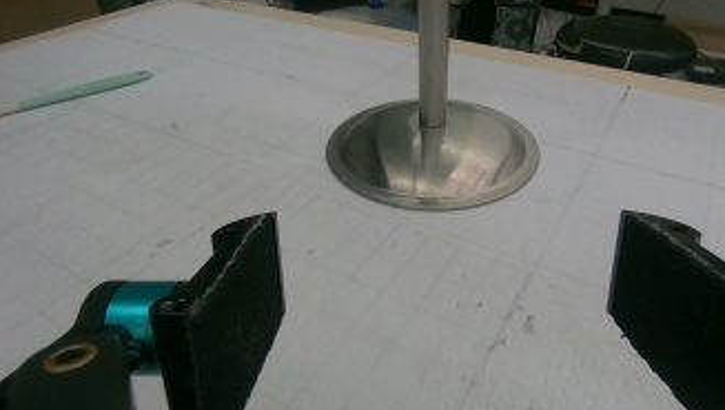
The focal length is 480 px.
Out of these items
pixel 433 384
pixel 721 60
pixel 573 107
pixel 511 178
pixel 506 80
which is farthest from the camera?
pixel 721 60

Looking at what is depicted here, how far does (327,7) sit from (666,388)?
307.2 cm

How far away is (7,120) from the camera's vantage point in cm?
41.6

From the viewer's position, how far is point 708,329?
2.75 inches

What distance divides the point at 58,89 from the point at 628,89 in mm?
510

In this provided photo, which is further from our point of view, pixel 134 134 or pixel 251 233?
pixel 134 134

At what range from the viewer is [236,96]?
0.431m

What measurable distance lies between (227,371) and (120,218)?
0.255 meters

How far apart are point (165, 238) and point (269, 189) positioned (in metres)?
0.068

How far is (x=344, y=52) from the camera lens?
0.505 m

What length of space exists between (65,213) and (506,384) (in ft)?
0.898

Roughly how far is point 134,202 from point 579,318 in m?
0.266

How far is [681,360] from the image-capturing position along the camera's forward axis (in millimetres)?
76

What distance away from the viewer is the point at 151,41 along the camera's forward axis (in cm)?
56.0

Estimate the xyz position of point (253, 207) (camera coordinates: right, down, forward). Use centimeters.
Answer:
(-6.5, 0.2, 29.9)

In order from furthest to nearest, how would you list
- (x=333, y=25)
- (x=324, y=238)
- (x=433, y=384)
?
(x=333, y=25) → (x=324, y=238) → (x=433, y=384)

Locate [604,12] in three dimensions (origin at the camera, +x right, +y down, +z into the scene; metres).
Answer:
(0.917, -0.732, 1.784)

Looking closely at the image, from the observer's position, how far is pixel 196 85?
17.81 inches

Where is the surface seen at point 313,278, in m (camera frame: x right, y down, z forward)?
(-0.025, 0.038, 0.248)

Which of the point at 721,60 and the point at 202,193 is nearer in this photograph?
the point at 202,193

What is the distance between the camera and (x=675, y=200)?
280mm

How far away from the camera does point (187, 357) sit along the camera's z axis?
65mm

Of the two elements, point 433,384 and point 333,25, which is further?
point 333,25
